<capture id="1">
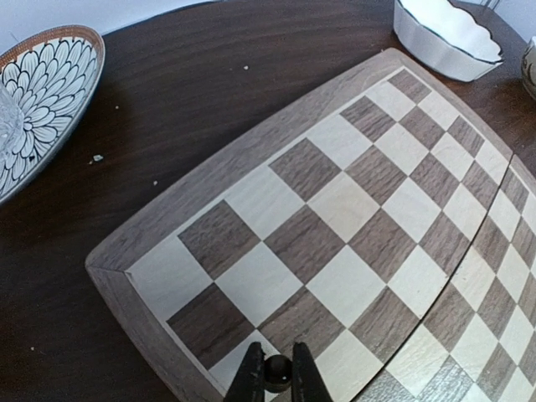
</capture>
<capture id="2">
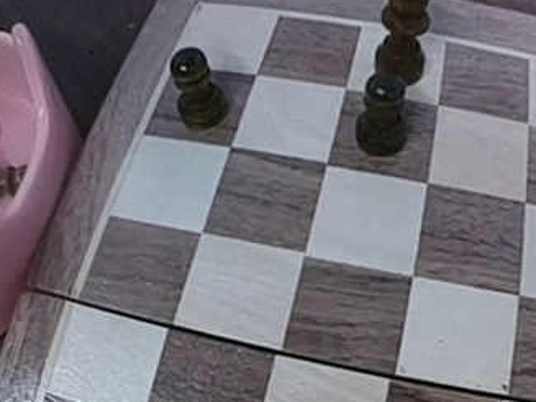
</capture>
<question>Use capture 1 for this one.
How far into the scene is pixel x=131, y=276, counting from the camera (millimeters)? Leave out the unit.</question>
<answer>125</answer>
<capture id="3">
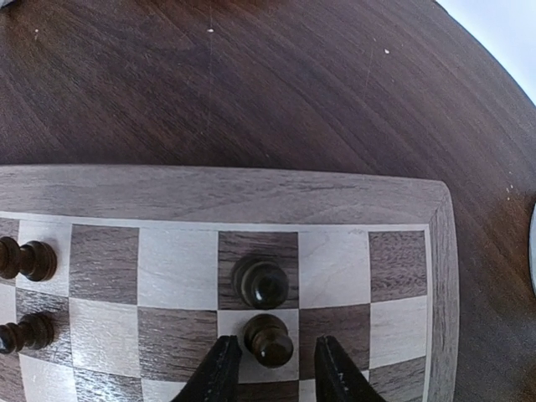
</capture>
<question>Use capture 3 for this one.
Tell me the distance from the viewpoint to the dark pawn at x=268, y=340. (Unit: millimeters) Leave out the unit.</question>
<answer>76</answer>
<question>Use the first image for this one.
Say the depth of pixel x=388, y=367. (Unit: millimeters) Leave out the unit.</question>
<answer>117</answer>
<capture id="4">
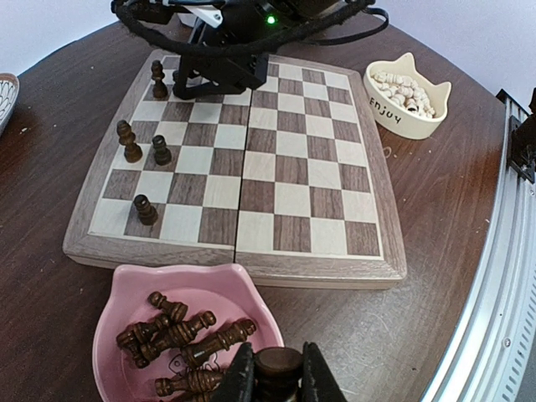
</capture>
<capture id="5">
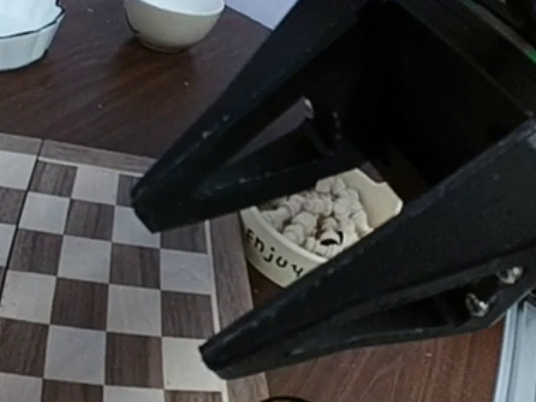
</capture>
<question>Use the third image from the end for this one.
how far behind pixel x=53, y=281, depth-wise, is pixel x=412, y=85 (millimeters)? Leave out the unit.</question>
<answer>83</answer>
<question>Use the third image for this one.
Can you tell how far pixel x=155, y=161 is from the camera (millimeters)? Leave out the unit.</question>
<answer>131</answer>
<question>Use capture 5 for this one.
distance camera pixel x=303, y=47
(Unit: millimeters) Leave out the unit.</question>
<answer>111</answer>
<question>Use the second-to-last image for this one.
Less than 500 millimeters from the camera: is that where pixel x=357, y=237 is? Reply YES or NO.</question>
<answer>YES</answer>
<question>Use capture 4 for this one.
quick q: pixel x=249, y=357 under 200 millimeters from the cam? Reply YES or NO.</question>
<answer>YES</answer>
